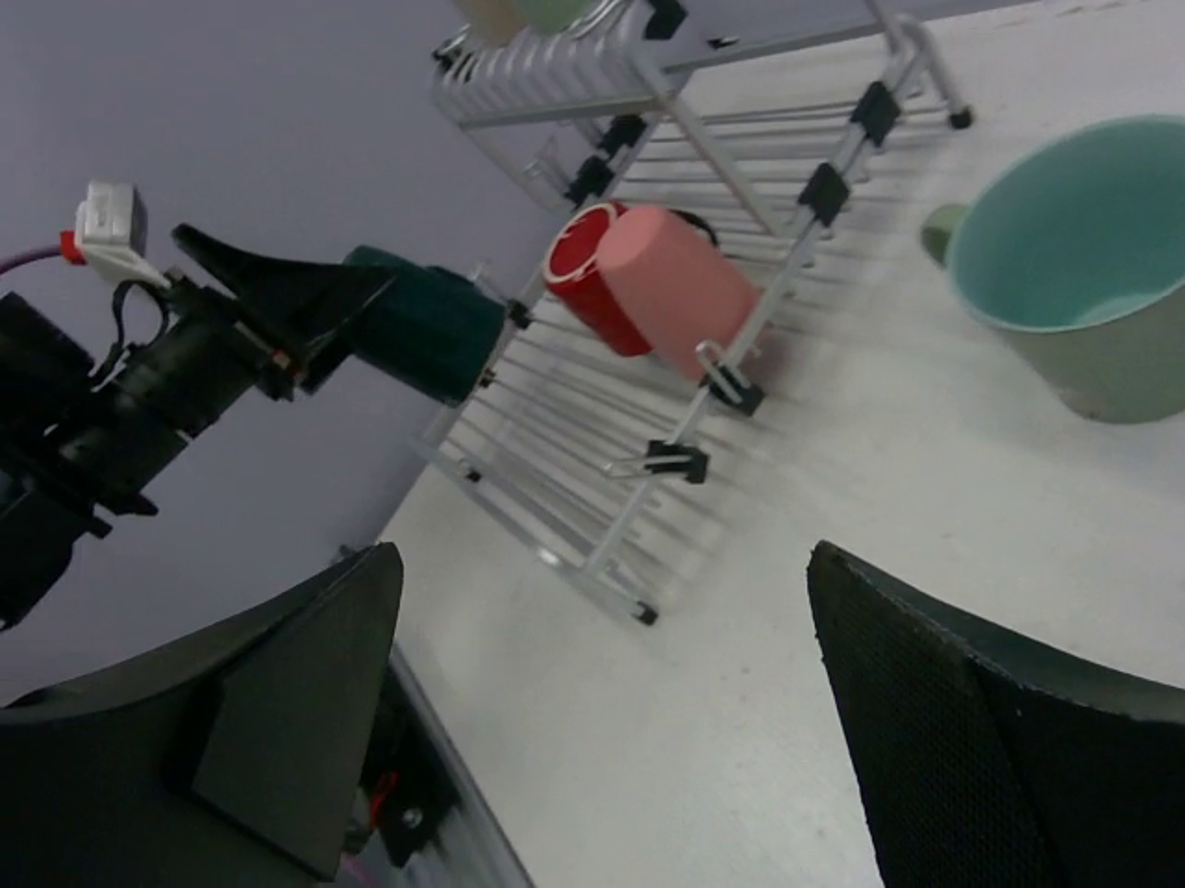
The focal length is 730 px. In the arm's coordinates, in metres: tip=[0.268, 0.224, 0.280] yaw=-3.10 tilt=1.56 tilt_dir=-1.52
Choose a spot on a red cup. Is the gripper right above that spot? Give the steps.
Red cup: pixel (574, 278)
Going straight down, the gripper lands at: (1013, 798)
Gap right in the image ~ -0.139 m
Gap up in the image ~ 0.332 m
Image right, in the arm's axes = (cos(yaw), sin(yaw)) = (cos(-3.10), sin(-3.10)) = (-0.999, -0.042)
Image up, in the arm's axes = (-sin(yaw), cos(yaw)) = (0.042, -0.999)
Move = gap right * image right + gap up * image up = -0.139 * (-0.999, -0.042) + 0.332 * (0.042, -0.999) = (0.153, -0.326) m
Target = tip + move = (0.268, 0.224) + (0.153, -0.326) = (0.421, -0.102) m
Distance to move = sqrt(0.153**2 + (-0.326)**2) = 0.360 m
Lined up (within 0.02 m)? 0.360 >= 0.02, so no
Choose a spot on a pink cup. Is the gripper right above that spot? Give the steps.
Pink cup: pixel (686, 296)
Going straight down, the gripper lands at: (1013, 798)
Gap right in the image ~ -0.066 m
Gap up in the image ~ 0.274 m
Image right, in the arm's axes = (cos(yaw), sin(yaw)) = (cos(-3.10), sin(-3.10)) = (-0.999, -0.042)
Image up, in the arm's axes = (-sin(yaw), cos(yaw)) = (0.042, -0.999)
Move = gap right * image right + gap up * image up = -0.066 * (-0.999, -0.042) + 0.274 * (0.042, -0.999) = (0.077, -0.271) m
Target = tip + move = (0.268, 0.224) + (0.077, -0.271) = (0.345, -0.047) m
Distance to move = sqrt(0.077**2 + (-0.271)**2) = 0.282 m
Lined up (within 0.02 m)? 0.282 >= 0.02, so no
